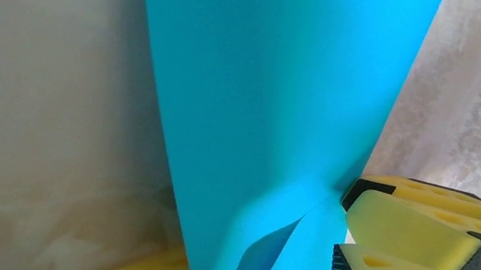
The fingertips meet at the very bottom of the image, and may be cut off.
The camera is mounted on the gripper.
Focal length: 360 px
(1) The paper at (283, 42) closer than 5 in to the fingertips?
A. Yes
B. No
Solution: A.
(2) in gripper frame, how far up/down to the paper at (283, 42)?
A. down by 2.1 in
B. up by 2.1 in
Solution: B.
